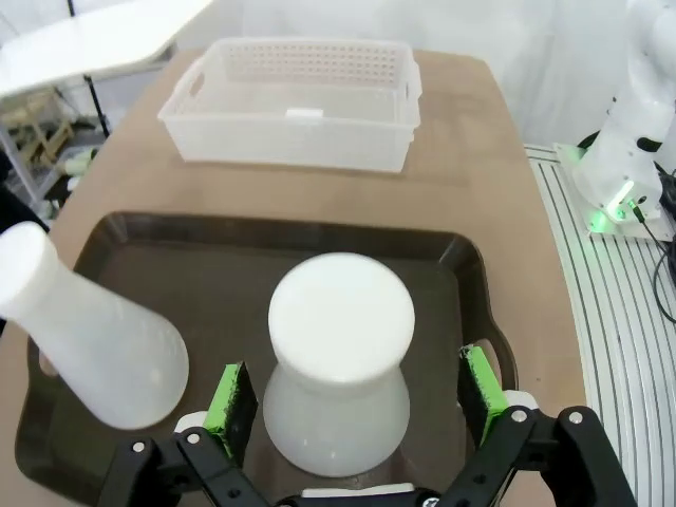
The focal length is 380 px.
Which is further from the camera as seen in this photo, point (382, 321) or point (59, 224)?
point (59, 224)

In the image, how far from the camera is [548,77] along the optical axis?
1.30 m

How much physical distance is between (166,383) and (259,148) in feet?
0.90

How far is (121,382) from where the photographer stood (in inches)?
8.46

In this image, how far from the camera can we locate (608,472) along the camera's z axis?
63 millimetres

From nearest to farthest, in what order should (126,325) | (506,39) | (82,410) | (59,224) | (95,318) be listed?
(95,318)
(126,325)
(82,410)
(59,224)
(506,39)

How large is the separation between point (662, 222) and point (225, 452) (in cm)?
89.3

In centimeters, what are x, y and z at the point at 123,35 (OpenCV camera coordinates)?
(-55.5, -57.8, 75.6)

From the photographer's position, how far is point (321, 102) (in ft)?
1.68

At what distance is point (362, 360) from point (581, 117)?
1780 mm

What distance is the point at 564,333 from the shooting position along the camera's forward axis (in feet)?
1.04

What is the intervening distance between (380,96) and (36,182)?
69.35 inches

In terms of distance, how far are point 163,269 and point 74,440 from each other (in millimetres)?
185

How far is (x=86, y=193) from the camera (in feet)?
1.35

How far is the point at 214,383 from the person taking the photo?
11.23 inches

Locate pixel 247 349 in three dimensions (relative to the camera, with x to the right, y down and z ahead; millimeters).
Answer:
(-74, 74, 304)

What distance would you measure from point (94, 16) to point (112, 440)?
135.2 centimetres

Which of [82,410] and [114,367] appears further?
[82,410]

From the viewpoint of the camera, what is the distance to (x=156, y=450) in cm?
8.8

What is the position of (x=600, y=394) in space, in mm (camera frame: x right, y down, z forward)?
(371, 191, 426)

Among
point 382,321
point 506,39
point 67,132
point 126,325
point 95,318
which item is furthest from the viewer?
point 67,132

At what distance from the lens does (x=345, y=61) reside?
1.647 feet

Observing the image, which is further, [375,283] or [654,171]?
[654,171]
